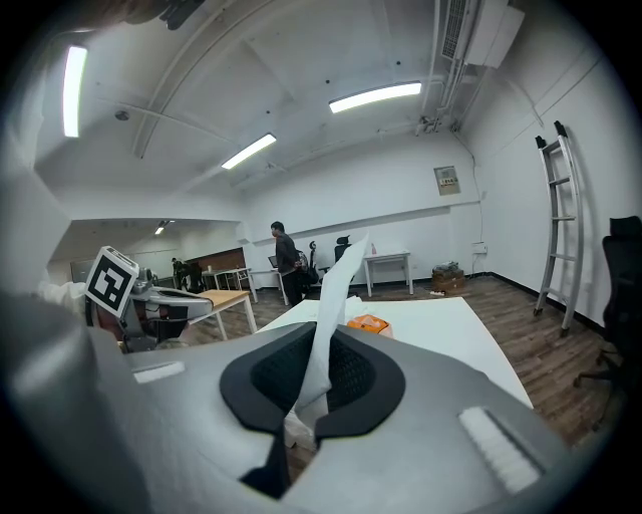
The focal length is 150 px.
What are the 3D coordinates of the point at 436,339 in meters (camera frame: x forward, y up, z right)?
(0.336, -0.255, 0.336)

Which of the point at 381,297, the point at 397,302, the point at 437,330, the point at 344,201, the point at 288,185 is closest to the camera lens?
the point at 437,330

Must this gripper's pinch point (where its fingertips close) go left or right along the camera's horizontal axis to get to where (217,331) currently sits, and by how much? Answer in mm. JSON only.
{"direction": "left", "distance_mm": 1473}

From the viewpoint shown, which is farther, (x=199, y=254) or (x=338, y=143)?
(x=199, y=254)

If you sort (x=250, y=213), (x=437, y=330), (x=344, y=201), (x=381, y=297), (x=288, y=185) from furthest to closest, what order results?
(x=250, y=213) > (x=288, y=185) > (x=344, y=201) > (x=381, y=297) > (x=437, y=330)

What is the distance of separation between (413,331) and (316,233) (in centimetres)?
277.3

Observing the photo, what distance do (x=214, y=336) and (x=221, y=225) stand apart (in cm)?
358.0

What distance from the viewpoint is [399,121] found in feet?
6.082

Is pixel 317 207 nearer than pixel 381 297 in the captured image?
No

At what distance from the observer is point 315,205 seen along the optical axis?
9.635ft

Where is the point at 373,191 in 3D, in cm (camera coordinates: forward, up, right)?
(246.8, 106.4, 93.0)

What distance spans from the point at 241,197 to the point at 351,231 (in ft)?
9.856

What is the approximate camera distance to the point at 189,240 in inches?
198.84

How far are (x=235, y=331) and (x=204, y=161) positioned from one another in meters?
3.106

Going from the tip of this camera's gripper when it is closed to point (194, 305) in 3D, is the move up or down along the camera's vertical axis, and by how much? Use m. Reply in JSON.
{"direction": "down", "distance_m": 0.027}

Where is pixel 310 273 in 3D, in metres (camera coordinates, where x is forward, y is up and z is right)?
(2.759, -0.404, -0.192)

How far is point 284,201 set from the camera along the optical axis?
320.8cm

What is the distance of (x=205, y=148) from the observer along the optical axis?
1.941 m

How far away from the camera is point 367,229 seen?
2661 mm

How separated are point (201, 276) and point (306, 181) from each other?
12.150ft

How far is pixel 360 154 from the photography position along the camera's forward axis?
244.3 centimetres

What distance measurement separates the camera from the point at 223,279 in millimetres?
4118

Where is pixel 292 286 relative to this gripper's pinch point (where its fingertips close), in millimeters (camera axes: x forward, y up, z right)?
(2065, -463, -413)

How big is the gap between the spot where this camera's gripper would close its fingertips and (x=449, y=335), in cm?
48.5

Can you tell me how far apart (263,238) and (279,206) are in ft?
3.000

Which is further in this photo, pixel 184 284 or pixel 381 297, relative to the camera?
pixel 184 284

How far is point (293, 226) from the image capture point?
3.206 meters
